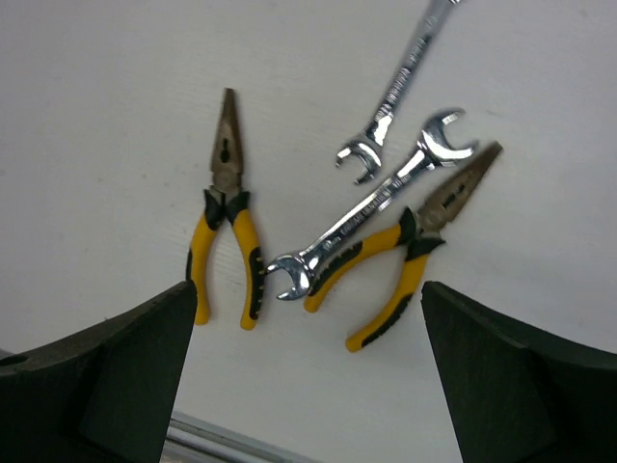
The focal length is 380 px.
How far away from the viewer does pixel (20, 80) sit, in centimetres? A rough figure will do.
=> Approximately 28cm.
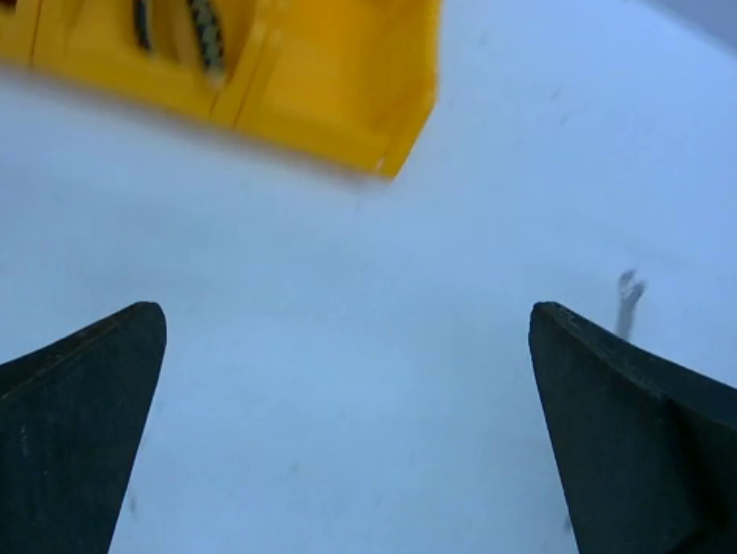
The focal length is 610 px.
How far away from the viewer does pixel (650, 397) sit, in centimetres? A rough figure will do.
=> Approximately 9cm.
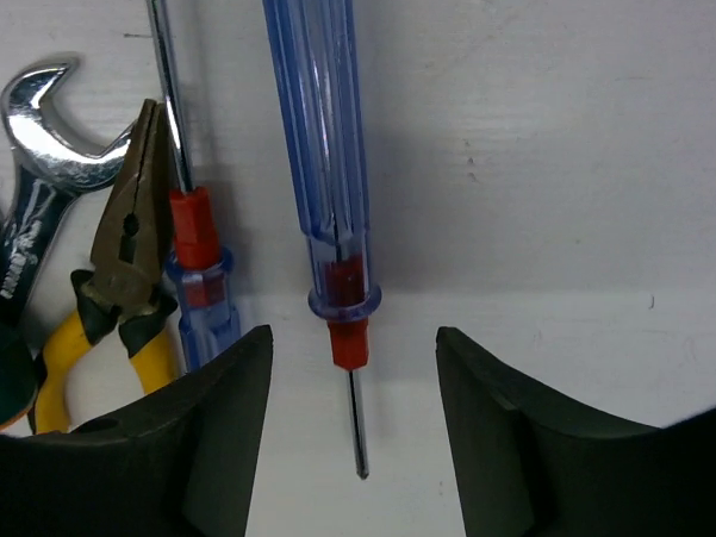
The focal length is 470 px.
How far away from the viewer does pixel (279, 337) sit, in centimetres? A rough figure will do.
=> Approximately 17cm.
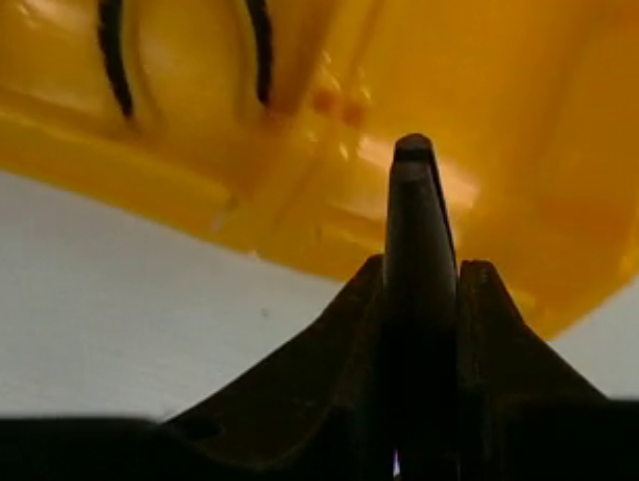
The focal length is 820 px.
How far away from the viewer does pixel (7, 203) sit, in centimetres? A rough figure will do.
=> Approximately 31cm.
